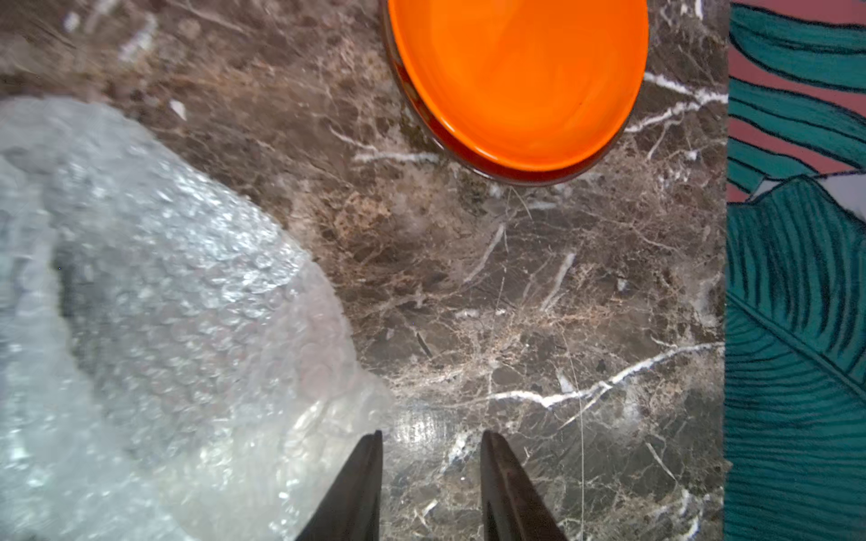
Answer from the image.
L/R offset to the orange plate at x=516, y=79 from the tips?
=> Right by 49 mm
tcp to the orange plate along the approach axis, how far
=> 142 mm
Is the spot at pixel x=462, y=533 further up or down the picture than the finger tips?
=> Down
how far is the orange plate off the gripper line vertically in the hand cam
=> Up by 105 mm
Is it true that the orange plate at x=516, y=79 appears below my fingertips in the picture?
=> No
